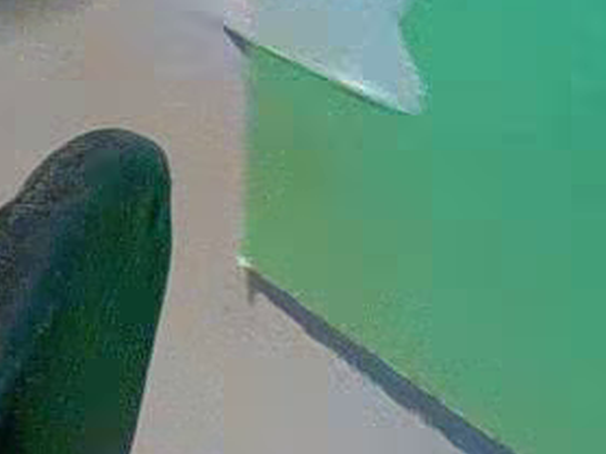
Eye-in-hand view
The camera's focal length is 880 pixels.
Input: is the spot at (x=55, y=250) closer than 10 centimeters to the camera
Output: Yes
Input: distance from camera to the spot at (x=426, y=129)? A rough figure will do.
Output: I'd say 24 centimeters.
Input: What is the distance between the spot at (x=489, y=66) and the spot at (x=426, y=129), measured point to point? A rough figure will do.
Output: My estimate is 3 centimeters.
